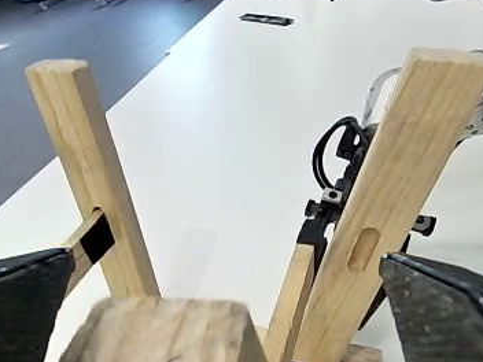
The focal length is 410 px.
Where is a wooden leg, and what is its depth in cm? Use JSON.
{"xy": [442, 84], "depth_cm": 17.0}
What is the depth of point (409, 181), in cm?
19.6
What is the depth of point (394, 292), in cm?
9.3
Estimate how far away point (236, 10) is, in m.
1.127
